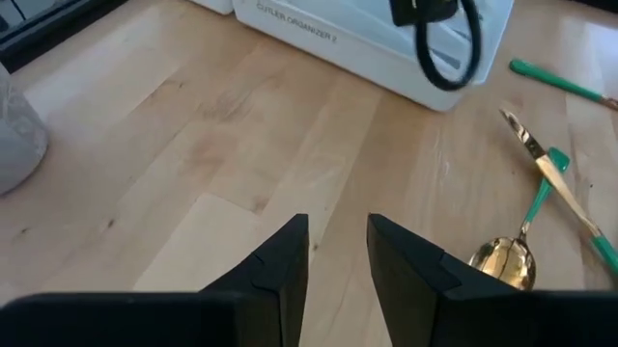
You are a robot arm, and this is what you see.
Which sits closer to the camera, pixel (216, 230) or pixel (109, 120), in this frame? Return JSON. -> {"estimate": "pixel (216, 230)"}
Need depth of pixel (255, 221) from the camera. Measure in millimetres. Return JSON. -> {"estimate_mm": 221}
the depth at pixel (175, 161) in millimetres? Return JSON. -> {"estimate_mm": 240}
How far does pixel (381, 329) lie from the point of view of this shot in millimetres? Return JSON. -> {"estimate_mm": 191}
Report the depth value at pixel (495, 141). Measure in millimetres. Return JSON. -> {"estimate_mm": 292}
